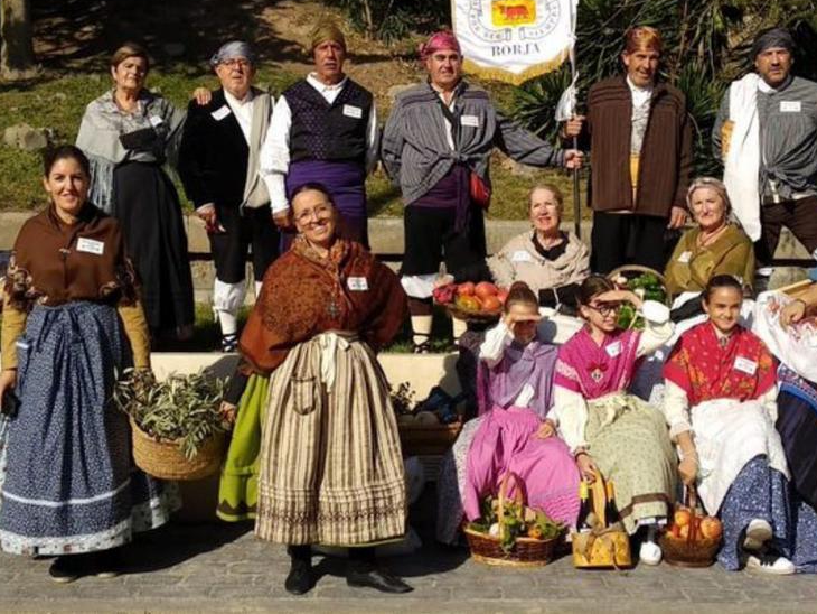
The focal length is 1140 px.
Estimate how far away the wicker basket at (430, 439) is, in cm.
495.3
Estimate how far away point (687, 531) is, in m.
4.41
